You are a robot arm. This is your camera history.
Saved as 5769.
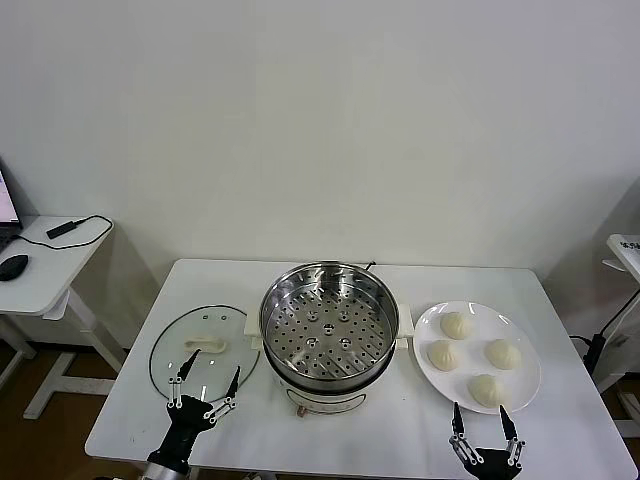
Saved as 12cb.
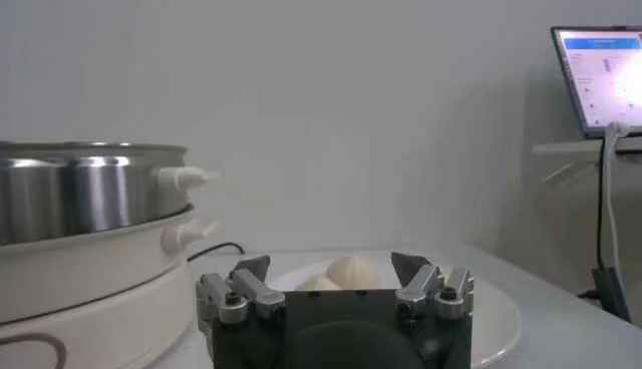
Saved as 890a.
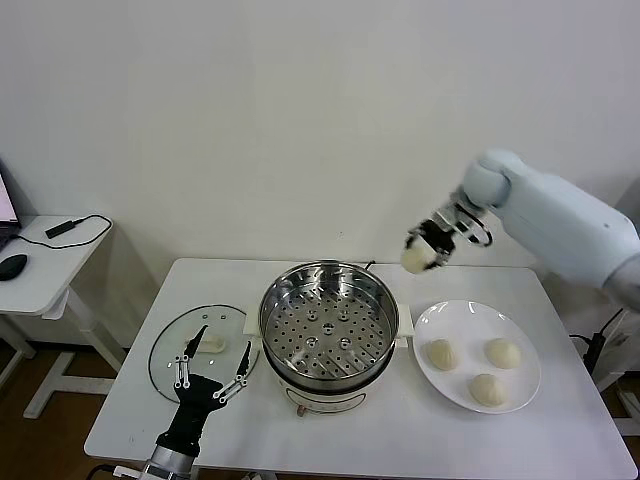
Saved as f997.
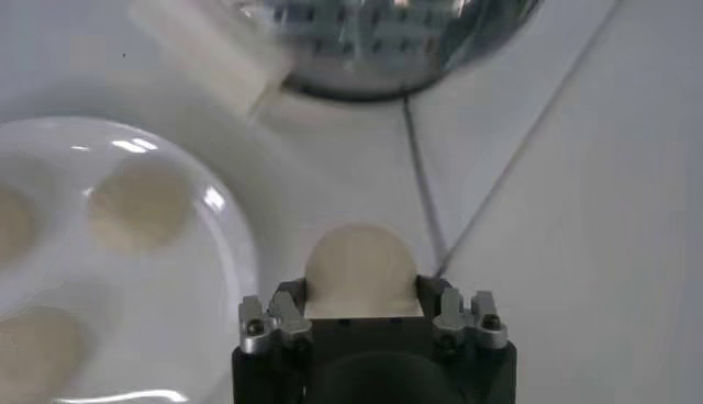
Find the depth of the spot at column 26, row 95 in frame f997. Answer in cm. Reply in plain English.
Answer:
Somewhere near 33.3 cm.
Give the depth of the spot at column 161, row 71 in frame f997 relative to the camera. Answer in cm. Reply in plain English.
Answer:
It's about 36.8 cm away.
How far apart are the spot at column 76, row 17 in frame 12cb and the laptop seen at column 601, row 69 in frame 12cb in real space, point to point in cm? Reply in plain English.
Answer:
They're about 108.9 cm apart.
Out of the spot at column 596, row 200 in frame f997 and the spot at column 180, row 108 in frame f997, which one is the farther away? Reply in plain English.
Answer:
The spot at column 596, row 200 in frame f997 lies farther out.
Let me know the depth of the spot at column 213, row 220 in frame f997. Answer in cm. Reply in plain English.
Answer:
Close to 37.5 cm.
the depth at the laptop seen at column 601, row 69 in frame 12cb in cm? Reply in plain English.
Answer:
I'd estimate 69.0 cm.
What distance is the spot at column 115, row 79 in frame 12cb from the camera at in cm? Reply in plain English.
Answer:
Its depth is about 67.6 cm.
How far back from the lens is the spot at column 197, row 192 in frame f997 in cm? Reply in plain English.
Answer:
36.7 cm from the camera.
